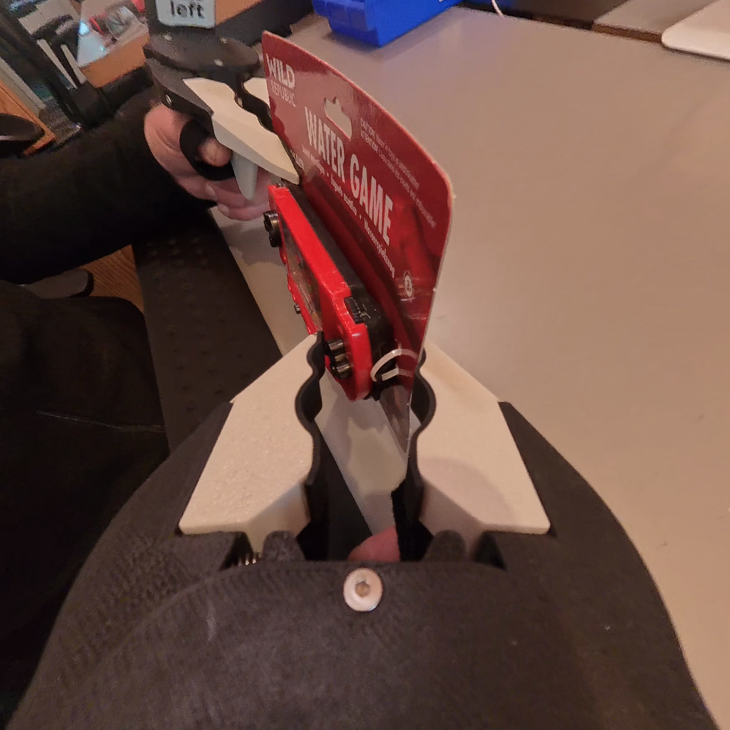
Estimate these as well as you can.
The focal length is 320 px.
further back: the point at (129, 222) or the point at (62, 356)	The point at (129, 222)
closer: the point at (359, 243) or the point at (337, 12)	The point at (359, 243)
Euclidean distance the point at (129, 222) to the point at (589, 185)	444 millimeters
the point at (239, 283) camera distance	309 millimeters
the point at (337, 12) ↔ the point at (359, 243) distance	673 millimeters
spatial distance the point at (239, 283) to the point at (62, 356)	162 millimeters
